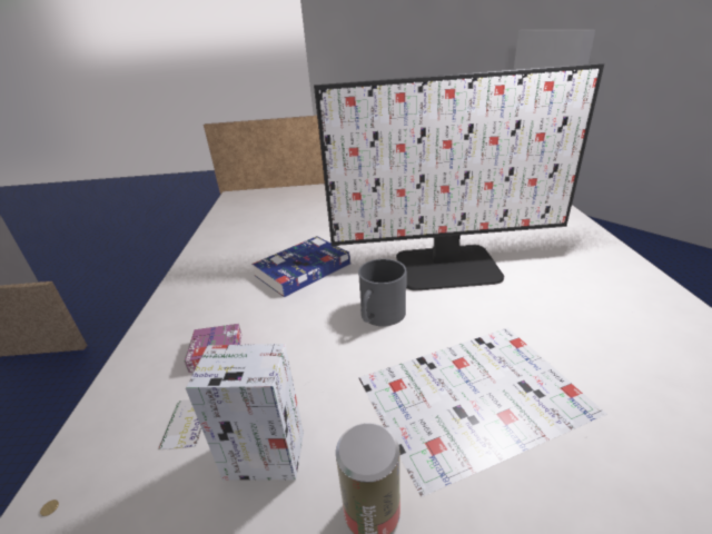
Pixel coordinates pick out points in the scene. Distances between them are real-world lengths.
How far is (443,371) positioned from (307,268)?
388 millimetres

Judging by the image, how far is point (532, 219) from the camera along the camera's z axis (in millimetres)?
866

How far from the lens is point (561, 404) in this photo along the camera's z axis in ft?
1.907

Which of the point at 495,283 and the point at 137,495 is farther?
the point at 495,283

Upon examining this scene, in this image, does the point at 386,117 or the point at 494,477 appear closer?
the point at 494,477

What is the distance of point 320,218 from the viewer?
1210 millimetres

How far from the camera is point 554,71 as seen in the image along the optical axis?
0.717 metres

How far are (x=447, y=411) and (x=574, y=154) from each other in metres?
0.573

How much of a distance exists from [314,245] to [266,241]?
179mm

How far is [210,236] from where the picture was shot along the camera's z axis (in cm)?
115.1

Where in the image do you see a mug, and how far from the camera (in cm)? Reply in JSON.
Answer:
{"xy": [383, 295], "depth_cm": 72.0}

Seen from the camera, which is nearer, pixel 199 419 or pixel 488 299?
pixel 199 419

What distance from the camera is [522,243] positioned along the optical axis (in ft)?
3.283

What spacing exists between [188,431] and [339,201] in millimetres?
492

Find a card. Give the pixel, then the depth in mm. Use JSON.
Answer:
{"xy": [181, 427], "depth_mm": 588}

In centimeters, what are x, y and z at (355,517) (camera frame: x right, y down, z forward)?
(-0.1, 26.7, 42.3)

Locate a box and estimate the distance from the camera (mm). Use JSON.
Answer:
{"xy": [248, 411], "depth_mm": 442}

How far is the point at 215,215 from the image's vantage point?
128.6 centimetres

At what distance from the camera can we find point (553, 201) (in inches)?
33.36

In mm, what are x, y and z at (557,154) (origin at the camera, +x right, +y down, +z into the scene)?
(403, -226, 794)
